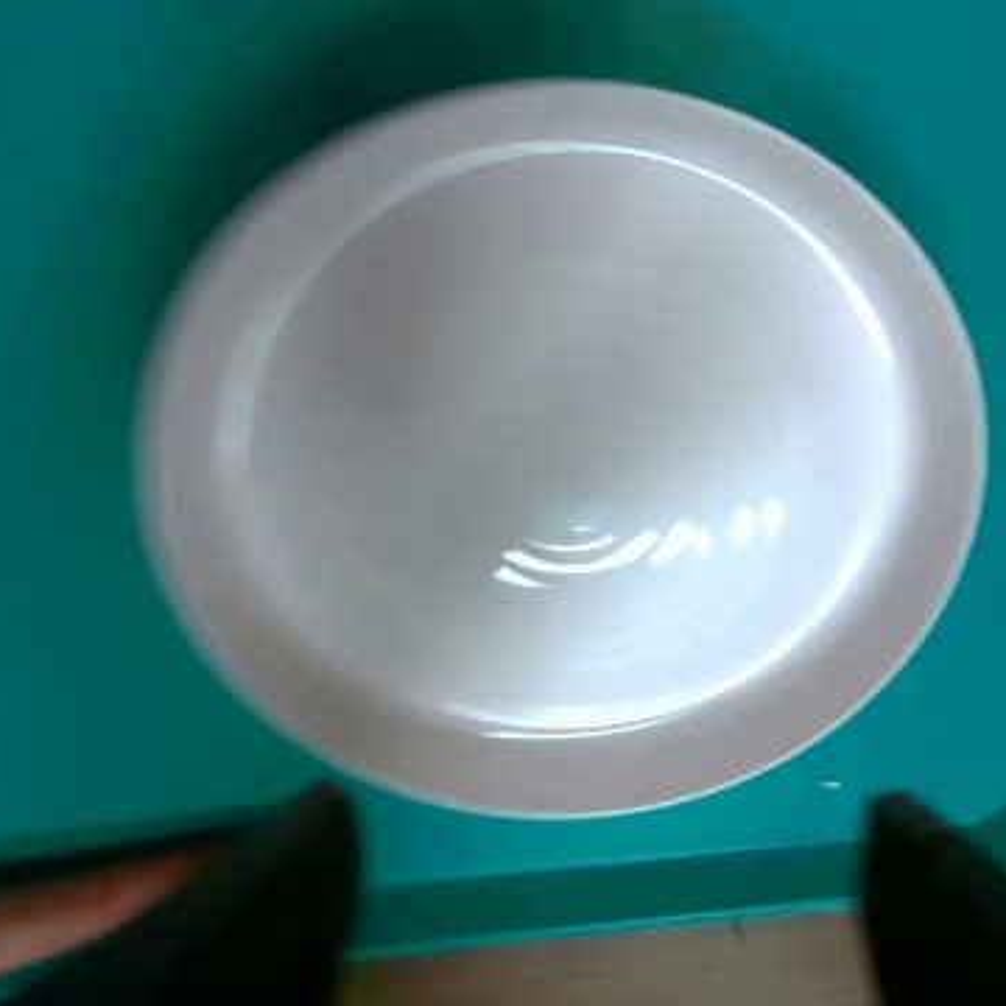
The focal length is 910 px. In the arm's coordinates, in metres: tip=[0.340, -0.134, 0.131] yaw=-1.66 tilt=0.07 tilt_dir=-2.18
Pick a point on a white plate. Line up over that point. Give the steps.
White plate: at (565, 417)
Going straight down, the gripper lands at: (577, 389)
Offset right in the image ≈ -0.003 m
Offset up in the image ≈ -0.006 m
Image right, in the arm's axes = (cos(yaw), sin(yaw)) = (cos(-1.66), sin(-1.66)) = (-0.089, -0.996)
Image up, in the arm's axes = (-sin(yaw), cos(yaw)) = (0.996, -0.089)
Move = offset right · image right + offset up · image up = -0.003 · (-0.089, -0.996) + (-0.006) · (0.996, -0.089) = (-0.006, 0.004) m
Goal = tip + move = (0.340, -0.134) + (-0.006, 0.004) = (0.334, -0.130) m
Distance to move = √((-0.006)² + 0.004²) = 0.007 m
Lined up before the move (within 0.02 m)? 0.007 < 0.02, so yes
